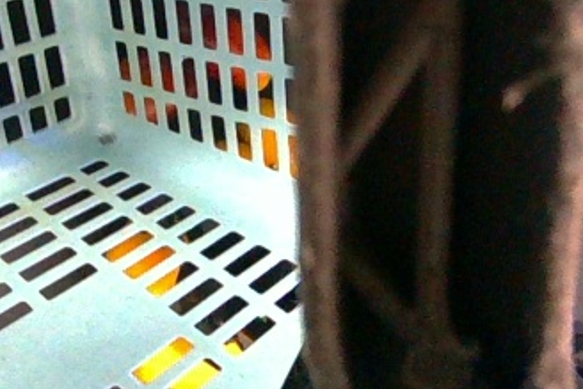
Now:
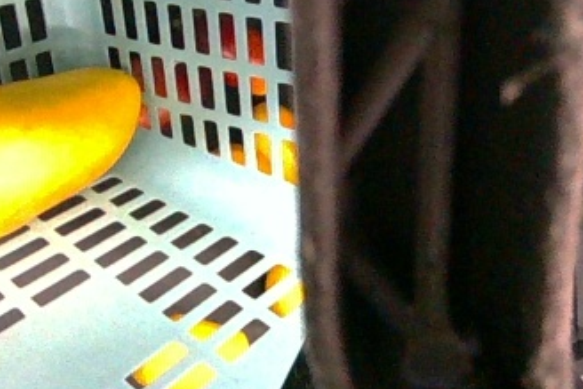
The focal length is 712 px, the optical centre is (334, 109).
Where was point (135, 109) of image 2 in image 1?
moved
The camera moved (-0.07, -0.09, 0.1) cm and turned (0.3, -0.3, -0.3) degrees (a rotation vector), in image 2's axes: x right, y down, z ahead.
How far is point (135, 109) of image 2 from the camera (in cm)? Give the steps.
Match in image 1: it moved, so can't triangulate
Estimated depth ≈ 32.7 cm
